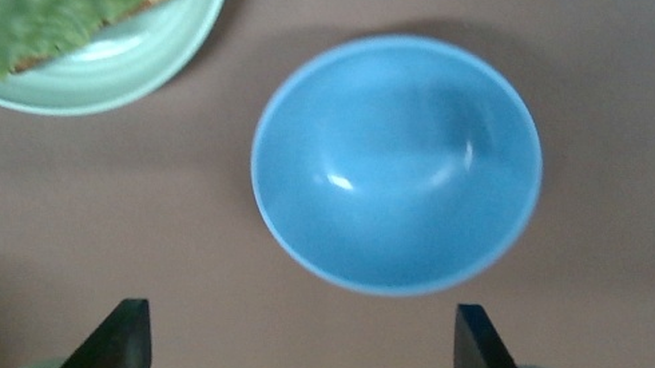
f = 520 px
**Question:** What's the blue bowl at (399, 157)'s width (cm)? Number only.
**Answer:** 13

